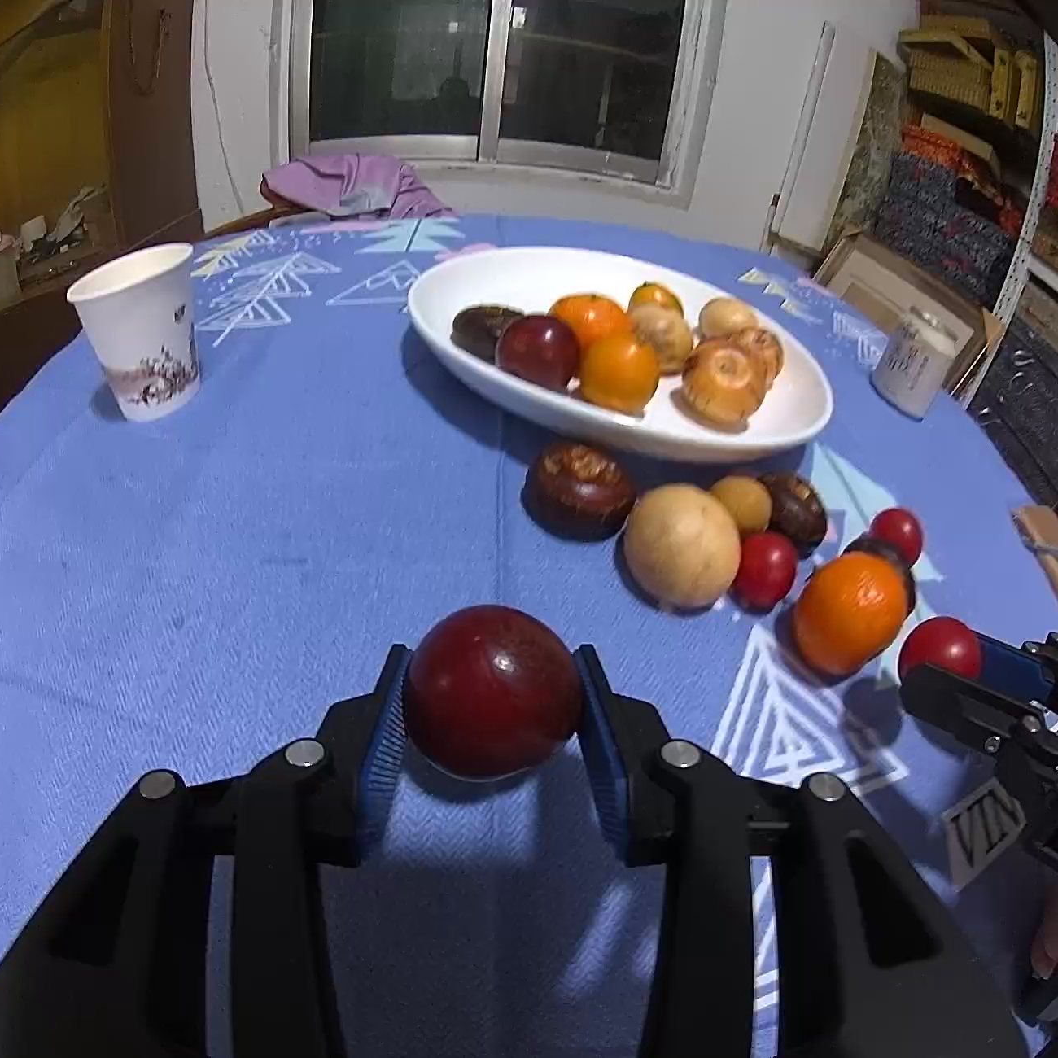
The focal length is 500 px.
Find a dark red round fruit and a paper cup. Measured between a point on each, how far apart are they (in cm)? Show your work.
Dark red round fruit: pixel (491, 688), depth ≈ 9.3 cm
Paper cup: pixel (133, 306), depth ≈ 17.5 cm
Gap in the image plane ≈ 21.9 cm
Depth gap = 17.5 - 9.3 = 8.2 cm
Total distance = sqrt(gap in the image plane^2 + depth gap^2) = sqrt(21.9^2 + 8.2^2) = 23.4 cm
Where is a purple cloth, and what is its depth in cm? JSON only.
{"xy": [342, 185], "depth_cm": 84.4}
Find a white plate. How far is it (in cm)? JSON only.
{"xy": [522, 277], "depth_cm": 32.9}
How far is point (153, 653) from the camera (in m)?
0.138
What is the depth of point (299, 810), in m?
0.065
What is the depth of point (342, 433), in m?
0.222
